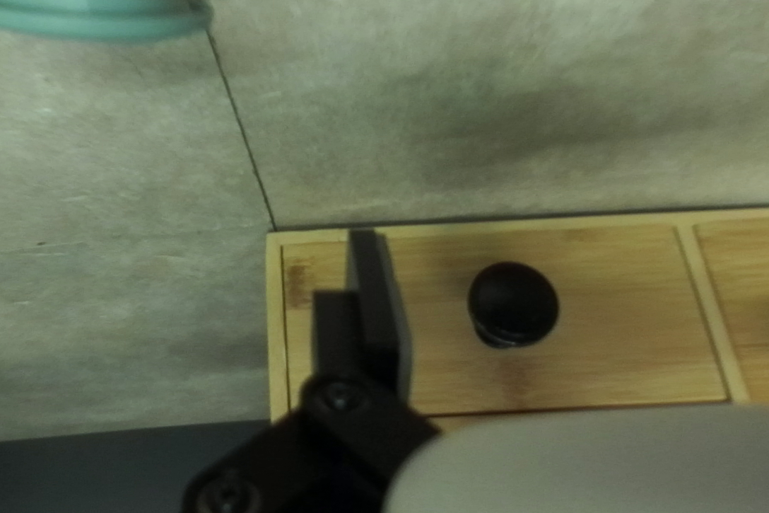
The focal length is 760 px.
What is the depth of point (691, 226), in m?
0.297
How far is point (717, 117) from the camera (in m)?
0.250
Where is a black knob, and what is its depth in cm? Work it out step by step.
Location: (512, 298)
Edge pixels: (469, 308), (557, 300)
Apparent size = sqrt((557 - 469)^2 + (308 - 300)^2) = 88 px
Actual size ≈ 3.0 cm
Depth = focal length * actual size / apparent size = 760 * 3.0 / 88 = 25.9 cm
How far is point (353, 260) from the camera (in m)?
0.133
